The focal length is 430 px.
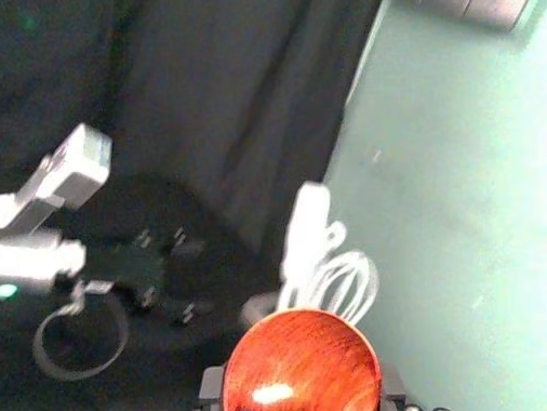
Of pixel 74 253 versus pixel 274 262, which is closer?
pixel 74 253

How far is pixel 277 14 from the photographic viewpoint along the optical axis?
82.2 cm

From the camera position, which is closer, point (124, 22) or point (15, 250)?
point (15, 250)

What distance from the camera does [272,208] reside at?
102.6cm

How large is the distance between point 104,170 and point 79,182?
0.71 inches

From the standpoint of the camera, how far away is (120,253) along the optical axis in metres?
0.414

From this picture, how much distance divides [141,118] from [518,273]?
2.369ft

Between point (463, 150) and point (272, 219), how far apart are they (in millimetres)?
451

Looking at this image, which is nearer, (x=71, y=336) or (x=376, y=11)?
(x=71, y=336)

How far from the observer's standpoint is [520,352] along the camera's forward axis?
0.713 m

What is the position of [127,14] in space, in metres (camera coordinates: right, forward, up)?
(-0.234, 0.689, 0.305)

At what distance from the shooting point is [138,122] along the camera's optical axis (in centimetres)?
80.3

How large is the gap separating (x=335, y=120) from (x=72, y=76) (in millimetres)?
522

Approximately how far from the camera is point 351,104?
948 mm

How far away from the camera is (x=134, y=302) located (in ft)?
1.313

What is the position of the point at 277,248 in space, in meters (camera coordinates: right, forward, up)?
(0.009, 1.051, -0.106)

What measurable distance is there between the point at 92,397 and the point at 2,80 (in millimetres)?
505

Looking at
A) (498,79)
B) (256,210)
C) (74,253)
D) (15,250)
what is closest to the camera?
(15,250)

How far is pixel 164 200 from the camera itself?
815mm

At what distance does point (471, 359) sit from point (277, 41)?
0.710 metres

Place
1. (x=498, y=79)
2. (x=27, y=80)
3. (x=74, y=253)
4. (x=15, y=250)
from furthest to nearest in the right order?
(x=498, y=79) > (x=27, y=80) > (x=74, y=253) > (x=15, y=250)

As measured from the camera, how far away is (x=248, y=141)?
37.06 inches

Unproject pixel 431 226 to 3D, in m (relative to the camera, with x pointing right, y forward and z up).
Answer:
(0.306, 0.822, -0.041)
